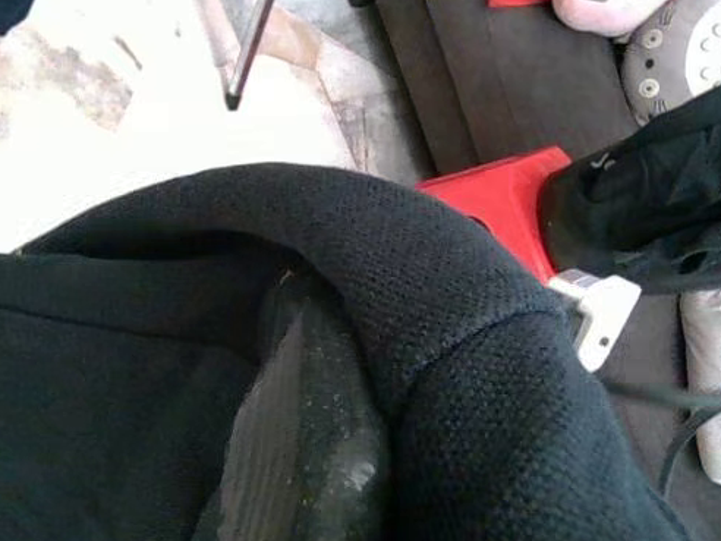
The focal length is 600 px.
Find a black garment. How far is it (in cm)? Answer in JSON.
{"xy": [49, 395], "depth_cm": 12.3}
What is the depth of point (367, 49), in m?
1.377
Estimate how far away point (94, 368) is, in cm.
11.8
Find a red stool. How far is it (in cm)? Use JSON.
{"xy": [498, 194], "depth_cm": 92.0}
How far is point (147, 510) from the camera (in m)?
0.107
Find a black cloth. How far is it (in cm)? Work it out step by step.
Location: (677, 208)
Opposite edges: (665, 115), (665, 291)
Apparent span = 291 − 115 = 176 px
True span ≈ 23.2 cm
Distance = focal length × true span / apparent span = 600 × 23.2 / 176 = 79.1 cm
